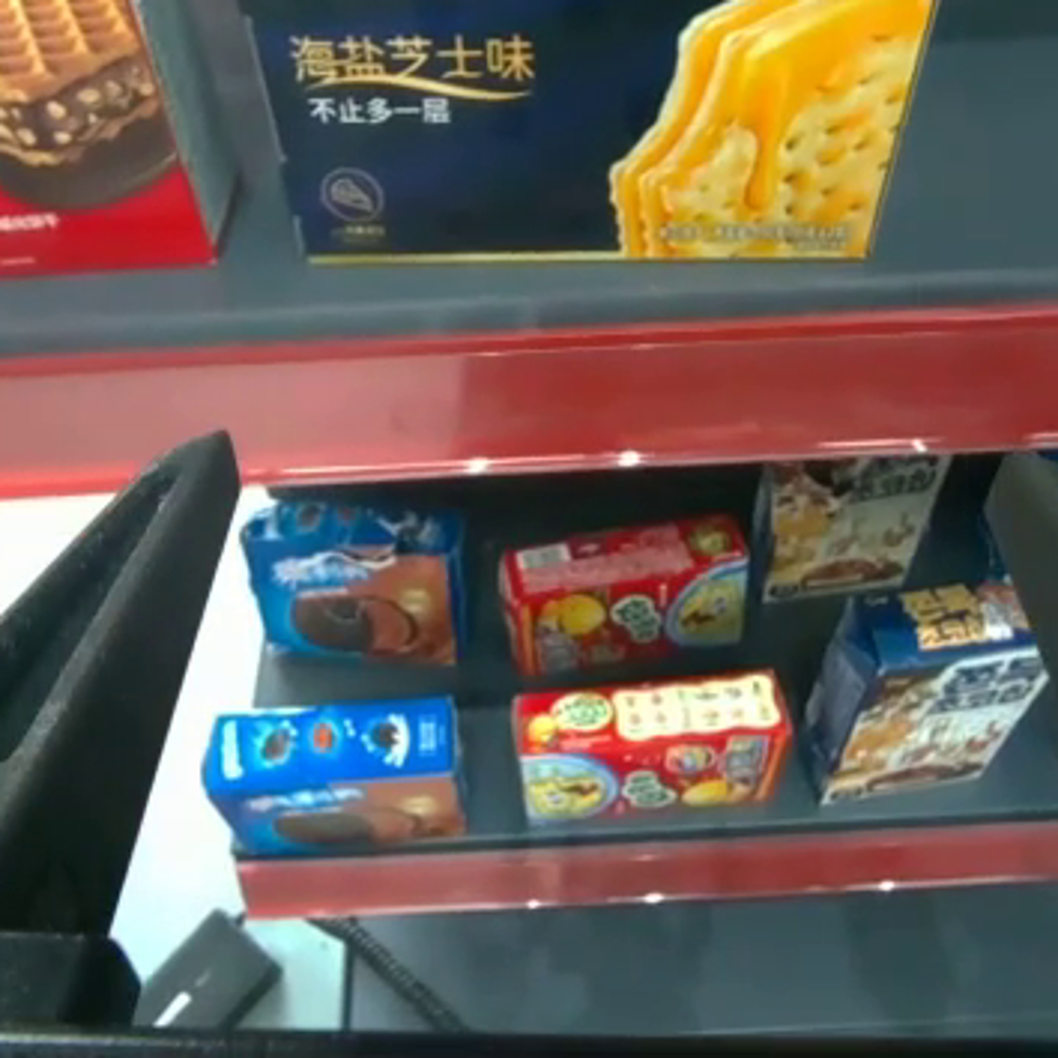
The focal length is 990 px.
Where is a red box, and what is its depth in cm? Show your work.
Location: (632, 593)
Edges: (507, 614), (746, 575)
Apparent span = √((746 - 507)² + (614 - 575)²) = 242 px
True span ≈ 15.0 cm
Depth = focal length · true span / apparent span = 990 · 15.0 / 242 = 61.4 cm
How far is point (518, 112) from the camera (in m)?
0.24
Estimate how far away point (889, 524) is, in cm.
62.2
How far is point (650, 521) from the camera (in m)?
0.65
